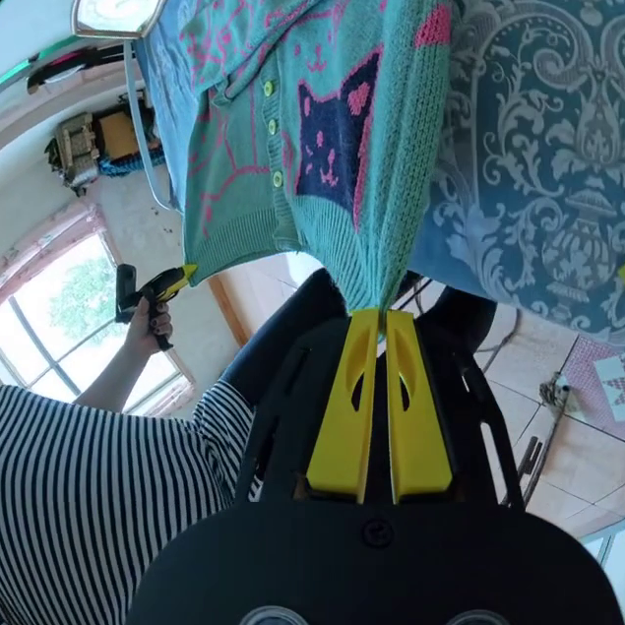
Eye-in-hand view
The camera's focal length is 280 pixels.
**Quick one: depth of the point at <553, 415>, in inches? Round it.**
39 in

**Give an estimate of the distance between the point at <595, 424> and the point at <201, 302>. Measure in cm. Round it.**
530 cm

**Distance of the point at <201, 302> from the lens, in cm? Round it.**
481 cm

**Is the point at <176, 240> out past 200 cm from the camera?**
yep

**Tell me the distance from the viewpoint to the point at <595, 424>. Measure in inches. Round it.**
32 in

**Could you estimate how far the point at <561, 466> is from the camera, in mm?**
1078 mm

